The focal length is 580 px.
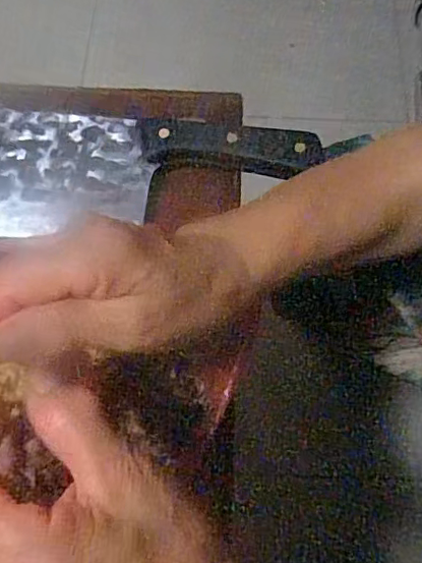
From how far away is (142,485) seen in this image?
0.713 ft

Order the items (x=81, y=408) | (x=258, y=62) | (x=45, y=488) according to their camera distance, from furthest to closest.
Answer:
(x=258, y=62), (x=45, y=488), (x=81, y=408)

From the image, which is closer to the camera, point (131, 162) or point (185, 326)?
point (185, 326)

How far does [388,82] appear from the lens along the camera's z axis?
3.394ft

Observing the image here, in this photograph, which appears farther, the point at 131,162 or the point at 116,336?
the point at 131,162

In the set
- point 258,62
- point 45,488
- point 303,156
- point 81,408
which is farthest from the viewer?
point 258,62

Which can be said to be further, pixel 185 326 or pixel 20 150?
pixel 20 150

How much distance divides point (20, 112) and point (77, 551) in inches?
11.53

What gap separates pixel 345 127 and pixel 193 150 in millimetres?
742

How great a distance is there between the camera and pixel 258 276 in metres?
0.27

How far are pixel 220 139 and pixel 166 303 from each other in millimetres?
162

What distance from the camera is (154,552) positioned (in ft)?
0.69

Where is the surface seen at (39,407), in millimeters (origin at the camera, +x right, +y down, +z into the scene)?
(-65, 47, 225)

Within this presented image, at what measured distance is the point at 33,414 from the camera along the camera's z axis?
225 mm

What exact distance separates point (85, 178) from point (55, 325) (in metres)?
0.16

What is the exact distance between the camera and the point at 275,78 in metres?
1.08

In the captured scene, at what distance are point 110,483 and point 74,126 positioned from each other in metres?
0.25

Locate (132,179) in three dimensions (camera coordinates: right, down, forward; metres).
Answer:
(-0.050, -0.066, 0.366)

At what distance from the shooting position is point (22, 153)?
377mm

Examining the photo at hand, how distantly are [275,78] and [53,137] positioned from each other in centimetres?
78.8

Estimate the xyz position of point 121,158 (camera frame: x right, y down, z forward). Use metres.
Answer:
(-0.059, -0.081, 0.372)

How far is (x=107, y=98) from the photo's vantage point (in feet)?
1.32

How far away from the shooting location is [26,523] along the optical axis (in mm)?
198
